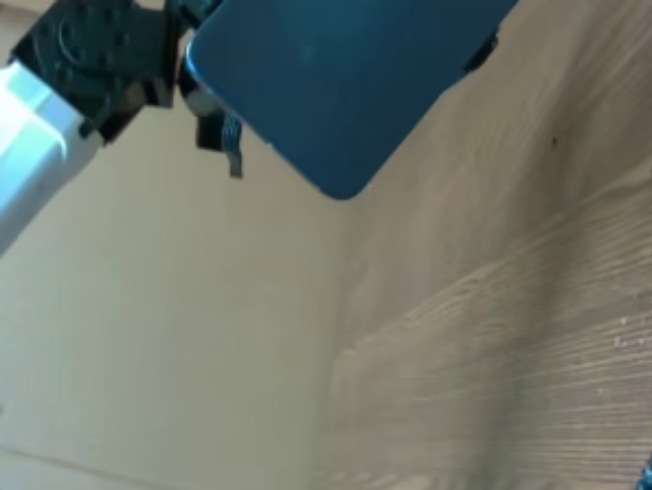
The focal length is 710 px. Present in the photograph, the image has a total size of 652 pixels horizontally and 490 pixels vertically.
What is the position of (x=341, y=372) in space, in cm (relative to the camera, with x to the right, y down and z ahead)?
(1.9, 16.5, 93.2)

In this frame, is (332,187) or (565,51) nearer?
(332,187)

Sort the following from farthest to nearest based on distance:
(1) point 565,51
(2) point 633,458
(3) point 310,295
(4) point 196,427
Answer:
(3) point 310,295 > (4) point 196,427 > (1) point 565,51 > (2) point 633,458

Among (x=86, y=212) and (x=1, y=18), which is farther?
(x=1, y=18)

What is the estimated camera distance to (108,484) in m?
0.947

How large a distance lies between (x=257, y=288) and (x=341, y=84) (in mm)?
854

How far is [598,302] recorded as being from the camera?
38.6 centimetres

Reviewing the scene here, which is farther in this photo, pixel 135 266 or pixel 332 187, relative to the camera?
pixel 135 266

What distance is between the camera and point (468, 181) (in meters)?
0.634

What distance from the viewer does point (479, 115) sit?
25.68 inches

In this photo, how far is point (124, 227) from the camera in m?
1.045

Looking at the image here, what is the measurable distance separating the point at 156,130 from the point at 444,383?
0.696 meters

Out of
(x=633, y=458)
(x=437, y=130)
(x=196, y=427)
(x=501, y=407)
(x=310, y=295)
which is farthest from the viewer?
(x=310, y=295)

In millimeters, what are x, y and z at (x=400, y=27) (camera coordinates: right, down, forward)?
(25, -73, 238)

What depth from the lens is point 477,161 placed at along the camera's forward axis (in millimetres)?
627

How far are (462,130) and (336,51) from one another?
0.478 metres

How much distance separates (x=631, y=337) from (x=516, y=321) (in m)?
0.126

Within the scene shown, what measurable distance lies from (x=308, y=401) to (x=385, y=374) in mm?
326

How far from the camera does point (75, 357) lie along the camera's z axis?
979 mm

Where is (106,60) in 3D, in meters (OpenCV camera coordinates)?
(-0.111, -0.093, 0.352)

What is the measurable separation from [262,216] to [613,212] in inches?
29.80

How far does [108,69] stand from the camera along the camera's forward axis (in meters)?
0.352

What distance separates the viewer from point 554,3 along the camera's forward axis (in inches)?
21.43
